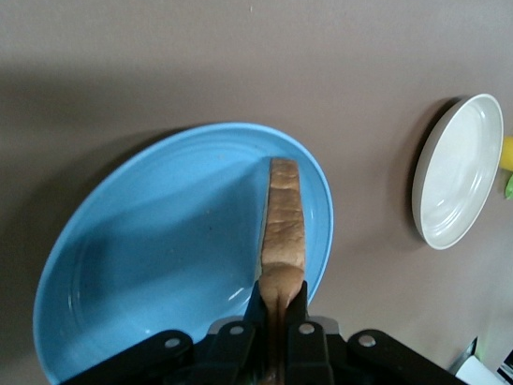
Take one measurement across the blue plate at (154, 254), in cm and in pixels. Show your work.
True size ≈ 18.5 cm
Edge pixels: (37, 293), (327, 185)
Size in pixels = √((327 - 37)² + (293 - 185)²) = 309 px
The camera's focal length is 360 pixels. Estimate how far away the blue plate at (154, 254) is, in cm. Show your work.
Depth = focal length · true size / size in pixels = 360 · 18.5 / 309 = 21.6 cm
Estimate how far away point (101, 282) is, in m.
0.206
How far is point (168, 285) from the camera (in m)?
0.237
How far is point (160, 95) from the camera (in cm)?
20.4
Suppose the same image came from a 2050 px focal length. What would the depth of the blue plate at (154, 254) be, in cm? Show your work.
Depth = focal length · true size / size in pixels = 2050 · 18.5 / 309 = 122.7 cm
